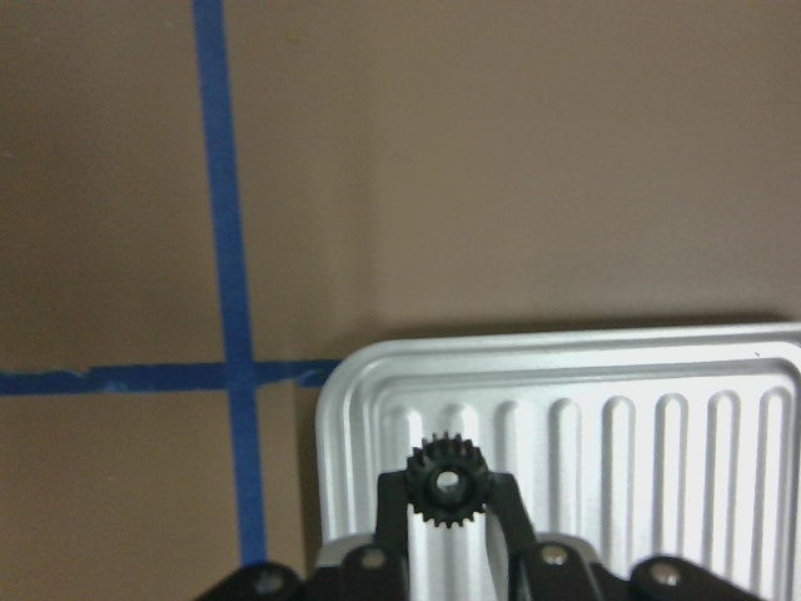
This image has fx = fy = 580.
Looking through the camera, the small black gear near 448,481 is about 14.8 centimetres away.
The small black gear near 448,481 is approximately 2.1 centimetres in width.
